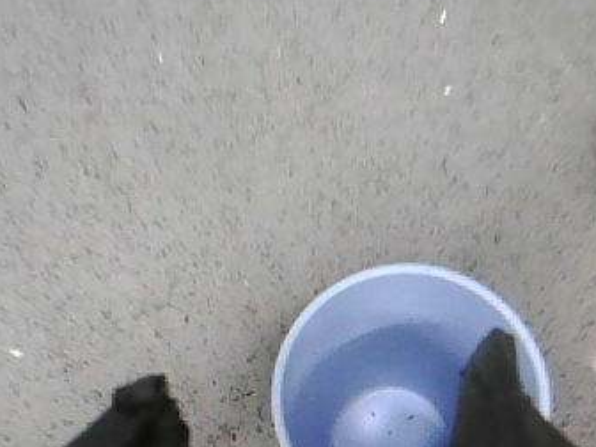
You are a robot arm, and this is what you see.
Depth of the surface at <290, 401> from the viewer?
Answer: 25.4 cm
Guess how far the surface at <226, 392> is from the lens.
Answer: 35.2 cm
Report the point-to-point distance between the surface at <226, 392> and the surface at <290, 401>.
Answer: 10.2 cm
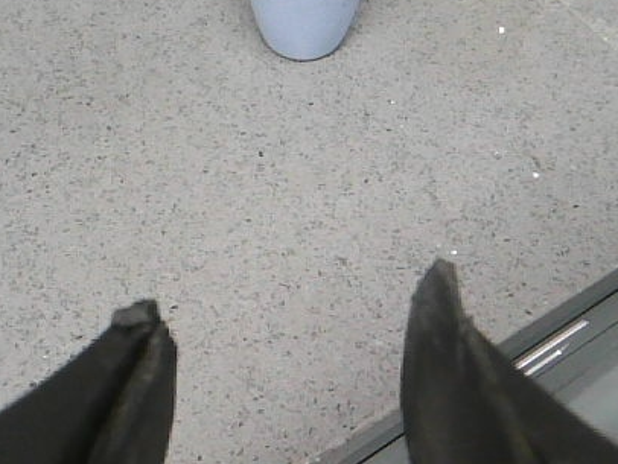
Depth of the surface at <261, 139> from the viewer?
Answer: 42.7 cm
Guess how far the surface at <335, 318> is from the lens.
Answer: 37.5 cm
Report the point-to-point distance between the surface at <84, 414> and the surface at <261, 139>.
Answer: 35.2 cm
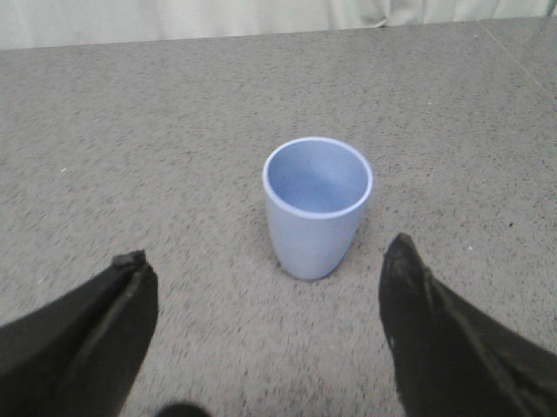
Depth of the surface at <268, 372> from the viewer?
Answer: 31.6 cm
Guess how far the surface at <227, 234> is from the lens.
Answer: 40.0 cm
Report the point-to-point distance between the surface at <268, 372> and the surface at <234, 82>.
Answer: 37.6 cm
